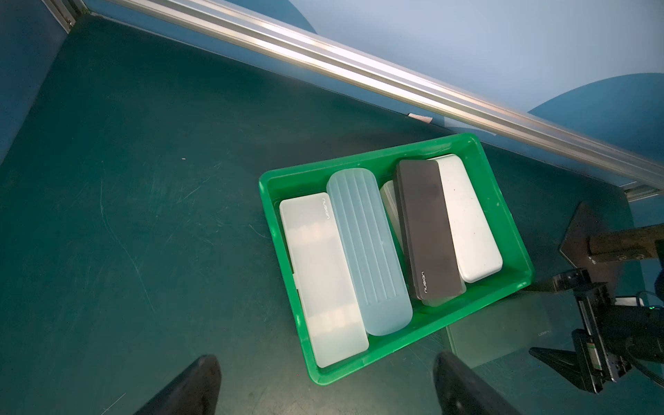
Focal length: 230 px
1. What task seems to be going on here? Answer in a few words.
Sorting cases with a tray
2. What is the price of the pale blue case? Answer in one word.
Unknown
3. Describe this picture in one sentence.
A green tray holding several long cases in white, pale blue and dark grey sits on a dark green surface, with gripper fingers at the bottom edge and another robotic gripper at the right.
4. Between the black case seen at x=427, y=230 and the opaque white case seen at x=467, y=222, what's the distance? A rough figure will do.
0.09 m
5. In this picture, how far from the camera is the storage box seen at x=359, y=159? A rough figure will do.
0.33 m
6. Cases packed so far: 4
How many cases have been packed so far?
4 cases
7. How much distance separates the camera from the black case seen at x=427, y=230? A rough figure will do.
0.34 m
